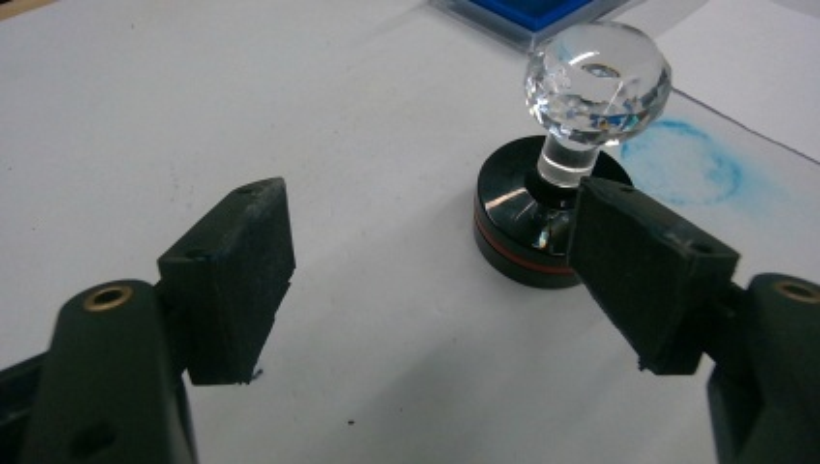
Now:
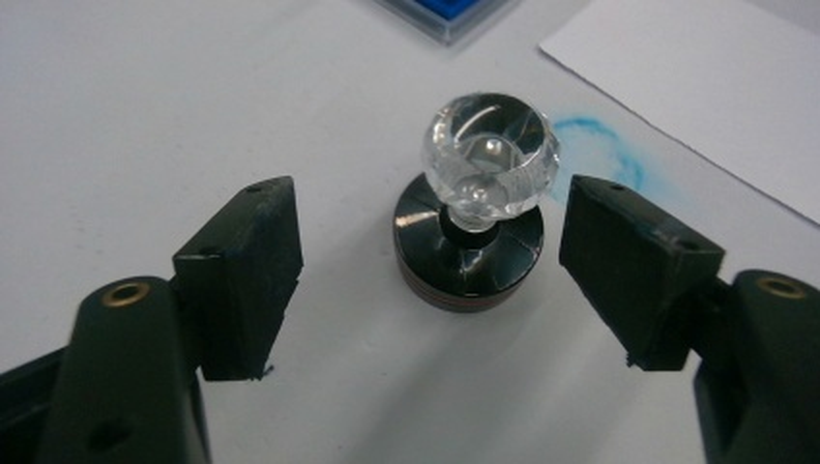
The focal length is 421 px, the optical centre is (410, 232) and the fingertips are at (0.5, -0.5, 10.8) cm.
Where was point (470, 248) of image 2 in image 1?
[558, 208]
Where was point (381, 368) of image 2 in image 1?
[452, 335]
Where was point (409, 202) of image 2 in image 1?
[492, 172]
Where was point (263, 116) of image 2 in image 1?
[351, 105]
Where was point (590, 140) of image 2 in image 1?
[679, 140]
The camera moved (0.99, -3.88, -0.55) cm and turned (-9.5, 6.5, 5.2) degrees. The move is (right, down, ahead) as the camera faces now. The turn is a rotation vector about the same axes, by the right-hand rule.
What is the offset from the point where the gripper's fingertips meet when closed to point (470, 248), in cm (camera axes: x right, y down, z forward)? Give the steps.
Same point in image 1: (558, 208)
Lens distortion: small
With the camera's turn undone = (558, 208) rotated by (9.5, -6.5, -5.2) degrees = (503, 127)
Disparity in y = 127 - 248 = -121 px
Pixels from centre = 127 - 232 = -105 px
Depth = (focal length · move down - pixels from centre · move ahead) / disparity = (421 · (-3.88) - (-105) · (-0.55)) / (-121) = (-1633.48 - 57.75) / (-121) = -1691.23 / (-121) = 14.0 cm
Right of the camera = (x - centre x) · depth / focal length = (470 - 410) · 14.0 / 421 = 2.0 cm
Down from the camera = (y - centre y) · depth / focal length = (248 - 232) · 14.0 / 421 = 0.5 cm
From the fingertips = (right, down, depth) - fingertips = (2.0, 0.5, 14.0) - (0.5, -0.5, 10.8) = (1.5, 1.0, 3.2) cm
Between the fingers? no
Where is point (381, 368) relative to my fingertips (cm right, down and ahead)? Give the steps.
Same point in image 1: (452, 335)
Lens distortion: small
With the camera's turn undone = (452, 335) rotated by (9.5, -6.5, -5.2) degrees = (409, 261)
Disparity in y = 261 - 368 = -107 px
Pixels from centre = 261 - 232 = 29 px
Depth = (focal length · move down - pixels from centre · move ahead) / disparity = (421 · (-3.88) - 29 · (-0.55)) / (-107) = (-1633.48 - (-15.95)) / (-107) = -1617.53 / (-107) = 15.1 cm
Right of the camera = (x - centre x) · depth / focal length = (381 - 410) · 15.1 / 421 = -1.0 cm
Down from the camera = (y - centre y) · depth / focal length = (368 - 232) · 15.1 / 421 = 4.9 cm
From the fingertips = (right, down, depth) - fingertips = (-1.0, 4.9, 15.1) - (0.5, -0.5, 10.8) = (-1.5, 5.4, 4.3) cm
Between the fingers? no
